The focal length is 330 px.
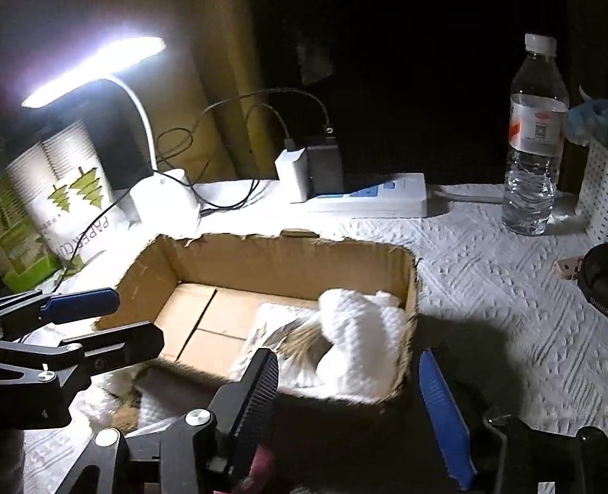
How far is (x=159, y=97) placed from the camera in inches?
20.23

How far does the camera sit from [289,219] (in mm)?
425

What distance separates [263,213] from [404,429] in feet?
1.100

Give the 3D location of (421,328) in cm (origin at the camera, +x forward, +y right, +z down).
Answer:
(26.1, 10.0, 6.9)

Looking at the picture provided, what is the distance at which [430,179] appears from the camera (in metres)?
0.436

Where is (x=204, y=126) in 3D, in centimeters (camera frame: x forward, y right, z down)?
(57.5, -19.4, -22.9)

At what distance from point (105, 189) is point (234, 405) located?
0.471m

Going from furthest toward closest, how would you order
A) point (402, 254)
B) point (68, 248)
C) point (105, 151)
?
point (105, 151) → point (68, 248) → point (402, 254)

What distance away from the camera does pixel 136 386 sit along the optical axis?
227 millimetres

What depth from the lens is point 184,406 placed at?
0.718ft

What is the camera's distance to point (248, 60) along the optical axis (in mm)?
511

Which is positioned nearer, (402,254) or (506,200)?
(402,254)

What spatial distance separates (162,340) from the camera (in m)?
0.150

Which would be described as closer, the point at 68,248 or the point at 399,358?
the point at 399,358

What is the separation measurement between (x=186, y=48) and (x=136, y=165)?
0.867ft

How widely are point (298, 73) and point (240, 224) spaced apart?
1.060 feet

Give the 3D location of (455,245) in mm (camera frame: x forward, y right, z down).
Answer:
(329, 164, -3)

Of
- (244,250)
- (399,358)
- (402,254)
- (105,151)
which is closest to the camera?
(399,358)

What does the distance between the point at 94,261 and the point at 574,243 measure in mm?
675

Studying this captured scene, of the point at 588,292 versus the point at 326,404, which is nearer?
the point at 326,404

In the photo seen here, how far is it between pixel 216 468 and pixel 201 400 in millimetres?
187

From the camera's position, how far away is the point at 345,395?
176 mm

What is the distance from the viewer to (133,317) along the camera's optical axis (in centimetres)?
29.9
